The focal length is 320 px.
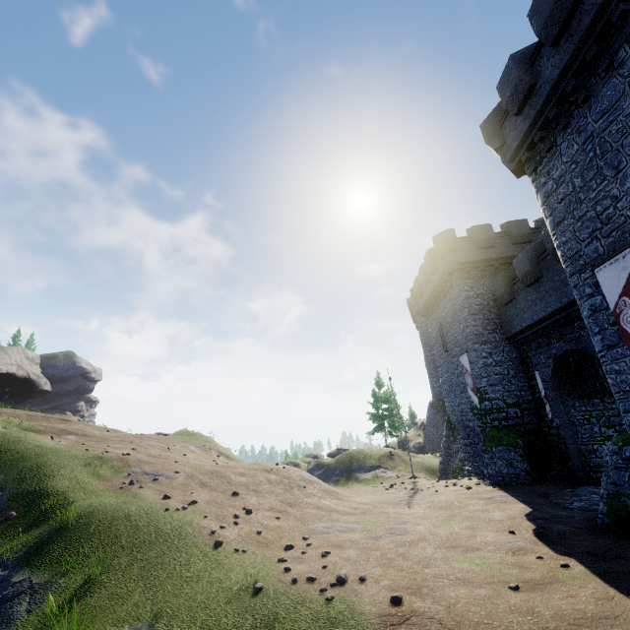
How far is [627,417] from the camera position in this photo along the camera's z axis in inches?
403

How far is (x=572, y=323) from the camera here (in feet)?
52.2

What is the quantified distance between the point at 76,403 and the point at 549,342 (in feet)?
302

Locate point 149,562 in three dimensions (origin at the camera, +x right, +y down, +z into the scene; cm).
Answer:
(-494, 737, 938)

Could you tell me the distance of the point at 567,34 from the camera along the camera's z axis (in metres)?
10.3

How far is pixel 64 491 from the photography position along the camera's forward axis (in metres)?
13.0

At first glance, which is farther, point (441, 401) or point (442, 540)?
point (441, 401)

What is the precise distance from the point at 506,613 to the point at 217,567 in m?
7.46

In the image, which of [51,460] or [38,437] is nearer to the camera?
[51,460]

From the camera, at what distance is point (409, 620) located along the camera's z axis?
639 cm

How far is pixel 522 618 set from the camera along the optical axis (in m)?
6.04

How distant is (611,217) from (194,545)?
17.0 m

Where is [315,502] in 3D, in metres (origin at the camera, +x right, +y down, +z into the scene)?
(0.02, 9.13, 15.33)

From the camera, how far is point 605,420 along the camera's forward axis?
1712cm

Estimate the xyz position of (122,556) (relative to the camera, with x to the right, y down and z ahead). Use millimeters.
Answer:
(-5856, 7354, 9586)

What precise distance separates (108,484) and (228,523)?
6467 millimetres

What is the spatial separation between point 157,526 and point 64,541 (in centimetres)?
265

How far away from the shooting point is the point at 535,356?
1925 centimetres

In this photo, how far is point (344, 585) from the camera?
794 centimetres

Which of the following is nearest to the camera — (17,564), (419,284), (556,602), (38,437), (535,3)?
(556,602)

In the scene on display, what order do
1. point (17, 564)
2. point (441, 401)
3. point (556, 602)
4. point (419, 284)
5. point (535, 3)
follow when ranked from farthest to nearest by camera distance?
point (441, 401) > point (419, 284) > point (535, 3) > point (17, 564) > point (556, 602)

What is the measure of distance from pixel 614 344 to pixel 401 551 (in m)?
9.63

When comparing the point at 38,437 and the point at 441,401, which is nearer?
the point at 38,437
